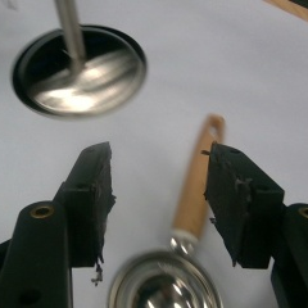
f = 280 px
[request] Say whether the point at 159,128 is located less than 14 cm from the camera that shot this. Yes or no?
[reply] no
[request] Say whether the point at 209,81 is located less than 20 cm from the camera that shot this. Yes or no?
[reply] no
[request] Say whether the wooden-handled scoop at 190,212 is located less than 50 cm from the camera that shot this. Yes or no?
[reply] yes
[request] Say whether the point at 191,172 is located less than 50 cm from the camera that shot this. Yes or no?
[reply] yes
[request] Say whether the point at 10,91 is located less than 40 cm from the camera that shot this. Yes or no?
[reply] yes
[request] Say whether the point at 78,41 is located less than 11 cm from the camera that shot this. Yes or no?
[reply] no
